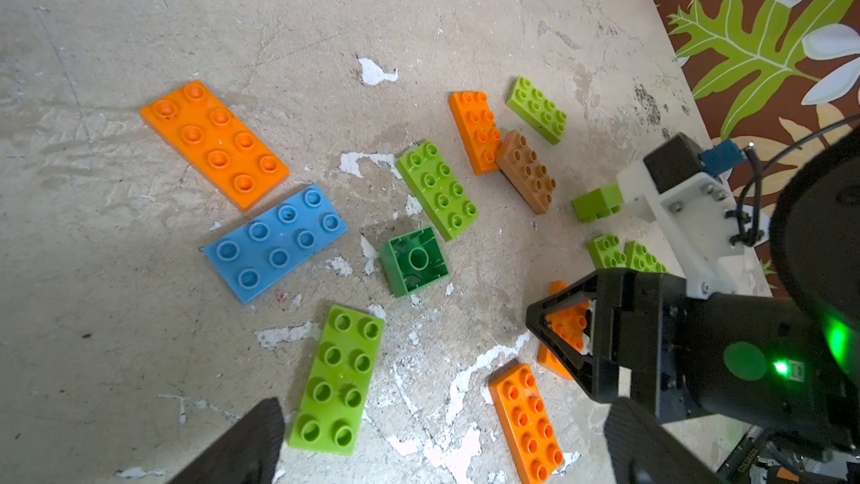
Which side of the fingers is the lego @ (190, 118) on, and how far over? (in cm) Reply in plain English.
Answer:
I need to move sideways to line up with the lego @ (190, 118), and the move is 13.1cm left.
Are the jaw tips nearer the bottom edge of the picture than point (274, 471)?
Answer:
No.
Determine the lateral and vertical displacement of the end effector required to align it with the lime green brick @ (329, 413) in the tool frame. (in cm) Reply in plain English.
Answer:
The sideways and vertical offset from the gripper's axis to the lime green brick @ (329, 413) is 5.9cm left and 6.6cm down.
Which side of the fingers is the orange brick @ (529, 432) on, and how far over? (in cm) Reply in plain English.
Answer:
I need to move sideways to line up with the orange brick @ (529, 432), and the move is 5.3cm right.
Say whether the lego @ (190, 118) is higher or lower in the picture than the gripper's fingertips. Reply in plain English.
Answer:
The lego @ (190, 118) is higher in the picture.
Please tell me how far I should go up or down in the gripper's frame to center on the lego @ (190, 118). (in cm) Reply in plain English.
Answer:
To line the gripper up with the lego @ (190, 118) in its own frame, it must move 5.5cm up.
